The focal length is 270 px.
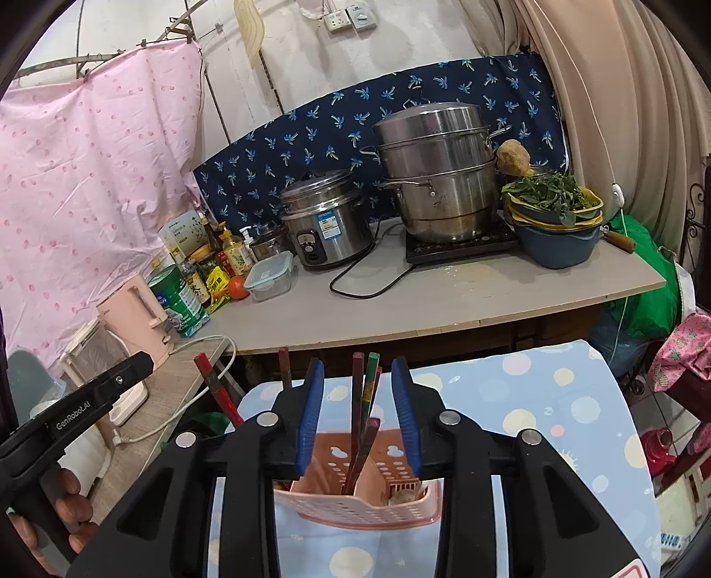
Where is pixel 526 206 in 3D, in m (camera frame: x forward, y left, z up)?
(0.451, -0.337, 0.183)

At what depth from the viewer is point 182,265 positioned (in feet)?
2.691

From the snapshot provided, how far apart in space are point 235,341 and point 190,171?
2.825 ft

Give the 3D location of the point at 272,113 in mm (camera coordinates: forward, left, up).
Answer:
(892, 345, 751)

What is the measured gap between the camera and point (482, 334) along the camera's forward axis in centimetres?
58.6

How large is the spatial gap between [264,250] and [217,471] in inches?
38.62

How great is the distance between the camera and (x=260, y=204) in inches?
41.47

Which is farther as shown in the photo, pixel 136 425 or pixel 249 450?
pixel 136 425

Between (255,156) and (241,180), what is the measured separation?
0.127 m

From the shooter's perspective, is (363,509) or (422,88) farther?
(422,88)

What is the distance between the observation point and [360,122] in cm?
78.6

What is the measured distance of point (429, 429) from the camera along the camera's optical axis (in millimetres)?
74

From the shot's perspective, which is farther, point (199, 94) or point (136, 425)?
point (199, 94)

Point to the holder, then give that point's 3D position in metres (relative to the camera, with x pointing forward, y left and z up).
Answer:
(356, 503), at (0.175, 0.001, -0.162)

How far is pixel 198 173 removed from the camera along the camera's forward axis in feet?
3.197

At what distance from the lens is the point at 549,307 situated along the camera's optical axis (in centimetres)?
41.0

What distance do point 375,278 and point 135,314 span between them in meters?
0.642

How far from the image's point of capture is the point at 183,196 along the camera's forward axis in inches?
37.20
